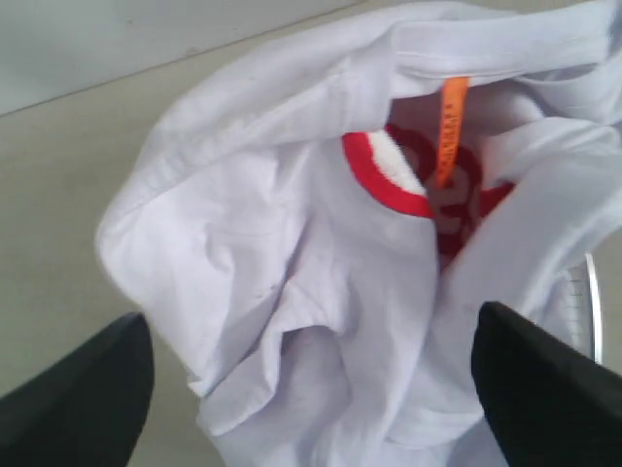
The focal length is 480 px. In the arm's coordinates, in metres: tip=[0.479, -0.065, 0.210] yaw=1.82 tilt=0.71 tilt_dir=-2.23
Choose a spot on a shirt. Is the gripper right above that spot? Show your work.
Shirt: pixel (282, 224)
Spot straight below the gripper: (428, 328)
Gap right in the image ≈ -0.068 m
Gap up in the image ≈ 0.050 m
Image right, in the arm's axes = (cos(yaw), sin(yaw)) = (cos(1.82), sin(1.82)) = (-0.247, 0.969)
Image up, in the arm's axes = (-sin(yaw), cos(yaw)) = (-0.969, -0.247)
Move = gap right × image right + gap up × image up = -0.068 × (-0.247, 0.969) + 0.050 × (-0.969, -0.247) = (-0.032, -0.078) m
New position = tip + move = (0.479, -0.065) + (-0.032, -0.078) = (0.447, -0.143) m
Distance to move = √((-0.032)² + (-0.078)²) = 0.084 m
Lined up (within 0.02 m)? 0.084 ≥ 0.02, so no
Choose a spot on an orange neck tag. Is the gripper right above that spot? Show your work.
Orange neck tag: pixel (448, 126)
Spot straight below the gripper: (428, 328)
Gap right in the image ≈ 0.014 m
Gap up in the image ≈ 0.098 m
Image right, in the arm's axes = (cos(yaw), sin(yaw)) = (cos(1.82), sin(1.82)) = (-0.247, 0.969)
Image up, in the arm's axes = (-sin(yaw), cos(yaw)) = (-0.969, -0.247)
Move = gap right × image right + gap up × image up = 0.014 × (-0.247, 0.969) + 0.098 × (-0.969, -0.247) = (-0.098, -0.011) m
New position = tip + move = (0.479, -0.065) + (-0.098, -0.011) = (0.381, -0.076) m
Distance to move = √((-0.098)² + (-0.011)²) = 0.099 m
Lined up (within 0.02 m)? 0.099 ≥ 0.02, so no
